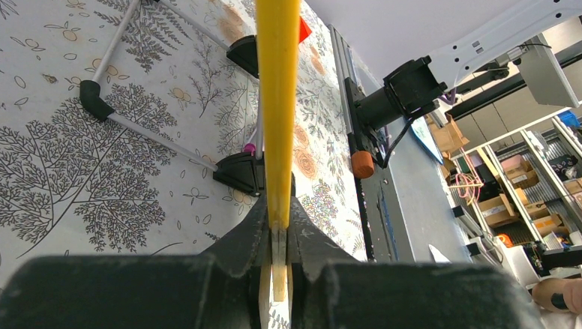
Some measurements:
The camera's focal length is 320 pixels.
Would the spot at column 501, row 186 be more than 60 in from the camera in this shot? Yep.
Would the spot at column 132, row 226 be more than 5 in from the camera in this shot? Yep.
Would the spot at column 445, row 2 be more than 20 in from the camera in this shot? Yep.
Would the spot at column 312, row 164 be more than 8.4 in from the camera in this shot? Yep.
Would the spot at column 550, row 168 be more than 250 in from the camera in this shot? Nope.
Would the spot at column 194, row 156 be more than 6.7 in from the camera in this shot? Yep.
